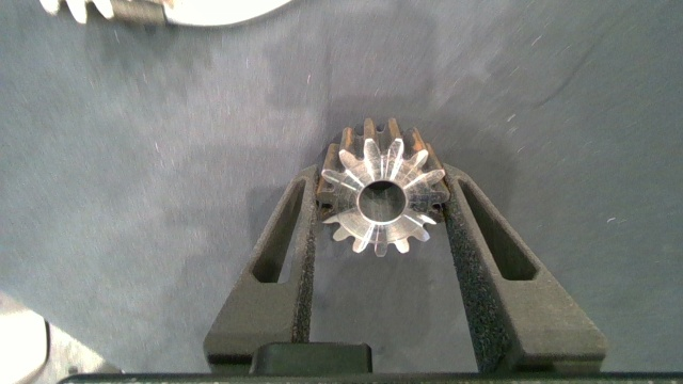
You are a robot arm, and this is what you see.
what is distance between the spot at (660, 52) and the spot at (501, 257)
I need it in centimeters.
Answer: The Euclidean distance from the spot at (660, 52) to the spot at (501, 257) measures 10 cm.
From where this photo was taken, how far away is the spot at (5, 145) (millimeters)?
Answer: The spot at (5, 145) appears at a camera distance of 146 mm.
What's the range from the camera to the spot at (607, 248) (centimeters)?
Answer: The spot at (607, 248) has a depth from the camera of 14 cm.
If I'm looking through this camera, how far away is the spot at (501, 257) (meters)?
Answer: The spot at (501, 257) appears at a camera distance of 0.09 m.
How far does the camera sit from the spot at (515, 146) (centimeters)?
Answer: Seen from the camera, the spot at (515, 146) lies at a depth of 13 cm.
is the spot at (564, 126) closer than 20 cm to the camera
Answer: yes
